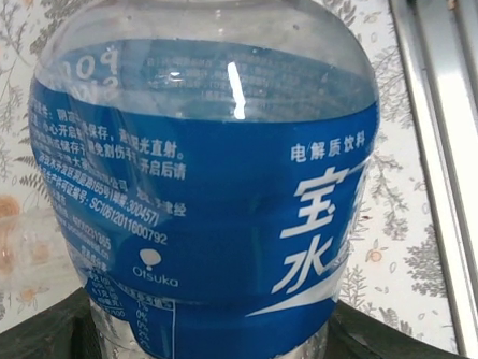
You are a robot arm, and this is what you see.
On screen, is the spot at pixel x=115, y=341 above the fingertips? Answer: no
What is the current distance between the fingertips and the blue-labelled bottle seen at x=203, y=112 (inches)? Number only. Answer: 3.9
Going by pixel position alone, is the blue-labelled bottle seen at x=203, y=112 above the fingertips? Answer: yes
